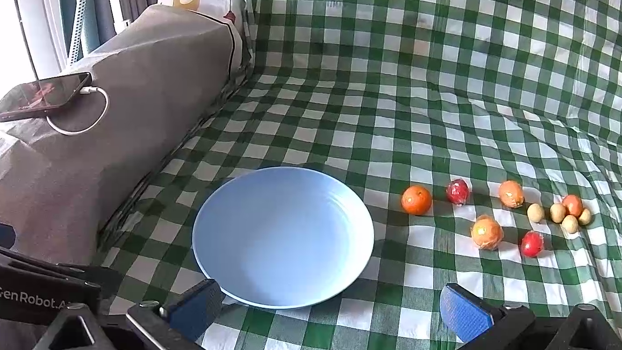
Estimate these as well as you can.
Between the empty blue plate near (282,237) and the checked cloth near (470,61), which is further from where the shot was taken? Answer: the checked cloth
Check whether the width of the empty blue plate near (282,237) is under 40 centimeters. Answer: yes
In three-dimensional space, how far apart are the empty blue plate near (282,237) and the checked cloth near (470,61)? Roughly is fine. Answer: approx. 52 centimeters
